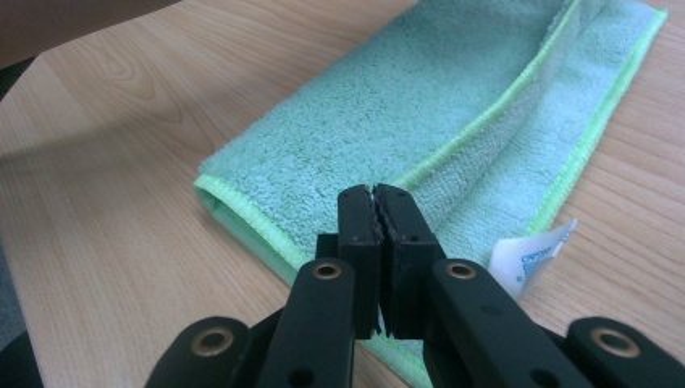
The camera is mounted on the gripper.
Quick one: pixel (207,210) nearer the lens than pixel (588,246)? -> no
Tell me: pixel (130,37) or pixel (479,244), which is nearer the camera? Answer in a sentence. -> The nearer one is pixel (479,244).
what's the gap in depth from pixel (136,290) to pixel (180,84)
Round it. Tell me briefly. -> 9 cm farther.
Are the camera and pixel (39,107) more than 50 cm apart? -> no
